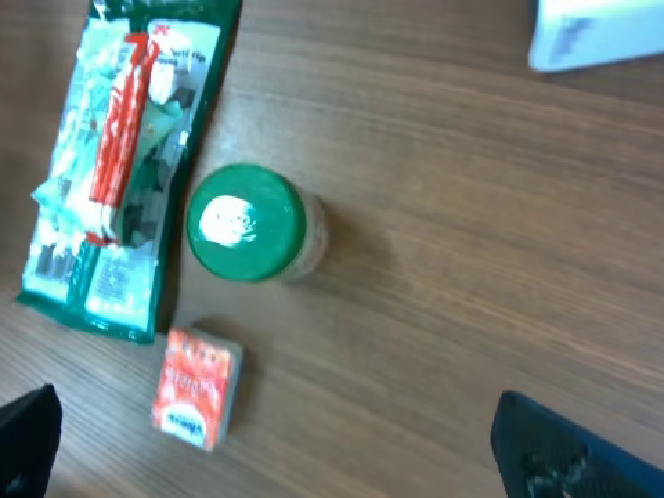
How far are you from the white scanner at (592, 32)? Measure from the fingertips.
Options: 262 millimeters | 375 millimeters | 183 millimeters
262 millimeters
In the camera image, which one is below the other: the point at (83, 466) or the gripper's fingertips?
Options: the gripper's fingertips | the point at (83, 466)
the point at (83, 466)
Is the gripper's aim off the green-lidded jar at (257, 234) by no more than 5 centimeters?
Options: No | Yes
Yes
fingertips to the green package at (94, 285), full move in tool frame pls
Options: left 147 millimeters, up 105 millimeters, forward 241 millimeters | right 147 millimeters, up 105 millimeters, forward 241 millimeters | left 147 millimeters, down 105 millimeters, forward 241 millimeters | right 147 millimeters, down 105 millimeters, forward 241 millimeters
left 147 millimeters, down 105 millimeters, forward 241 millimeters
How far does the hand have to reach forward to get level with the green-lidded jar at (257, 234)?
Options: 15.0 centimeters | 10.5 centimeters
15.0 centimeters
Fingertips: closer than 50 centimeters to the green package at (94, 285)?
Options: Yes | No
Yes
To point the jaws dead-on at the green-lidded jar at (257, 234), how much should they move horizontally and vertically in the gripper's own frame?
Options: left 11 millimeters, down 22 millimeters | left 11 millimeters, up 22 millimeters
left 11 millimeters, down 22 millimeters
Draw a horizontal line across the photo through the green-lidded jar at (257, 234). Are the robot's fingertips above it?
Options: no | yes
no
